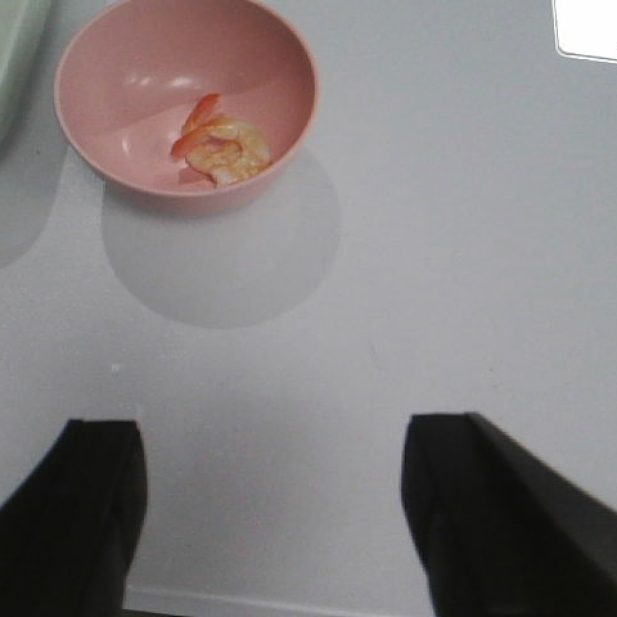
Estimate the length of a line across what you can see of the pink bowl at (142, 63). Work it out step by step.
True size ~ 12.8 cm
Edge pixels: (55, 106), (315, 106)
Size in the image = 315 - 55 = 260 px
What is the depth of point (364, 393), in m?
0.325
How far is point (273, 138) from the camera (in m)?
0.352
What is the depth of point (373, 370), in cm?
33.0
